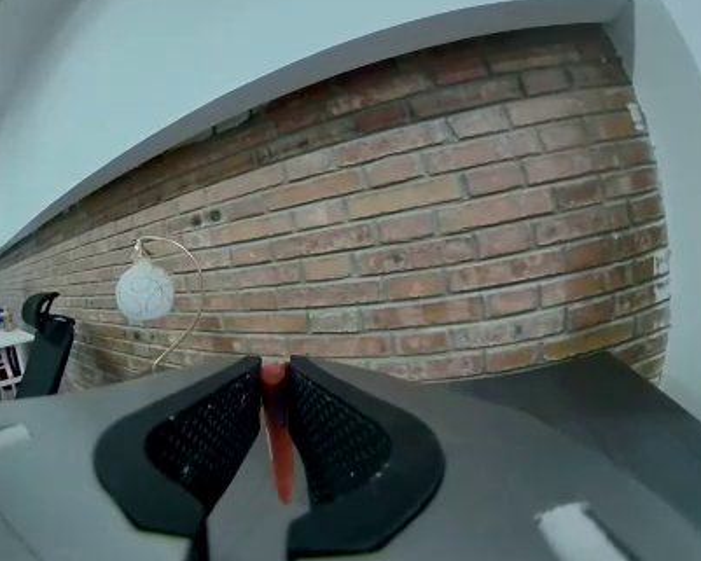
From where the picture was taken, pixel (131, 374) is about 797 mm away.
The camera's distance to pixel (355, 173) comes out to 526 mm.
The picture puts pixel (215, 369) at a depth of 93 mm.
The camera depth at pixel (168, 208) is 636 mm.
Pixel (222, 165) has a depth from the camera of 578 mm.
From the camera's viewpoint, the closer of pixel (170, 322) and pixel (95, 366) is pixel (170, 322).
